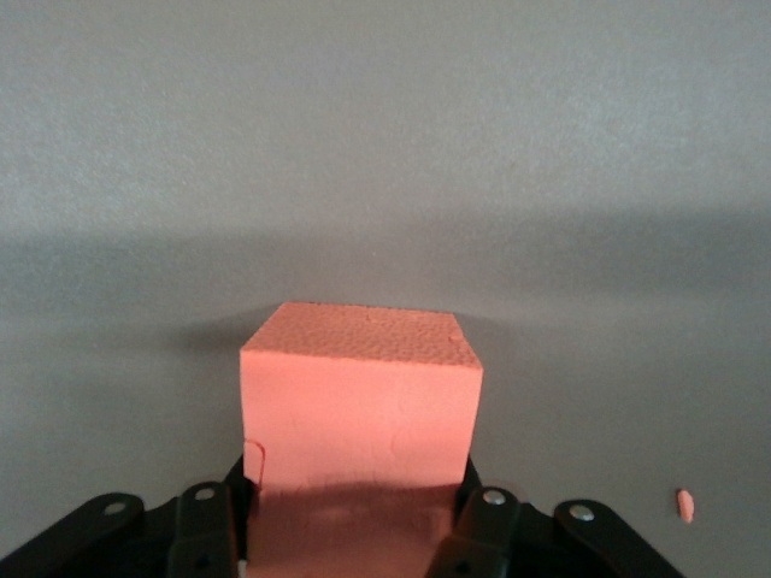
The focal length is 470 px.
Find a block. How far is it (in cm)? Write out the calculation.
Position in the image: (359, 394)
Opposite edges: (242, 399), (480, 391)
Size in the image = √((480 - 242)² + (399 - 391)²) = 238 px
True size ≈ 5.9 cm
Distance = focal length · true size / size in the image = 470 · 5.9 / 238 = 11.7 cm
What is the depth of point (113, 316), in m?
0.16
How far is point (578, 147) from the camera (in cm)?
15.5
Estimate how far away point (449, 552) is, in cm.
8.8
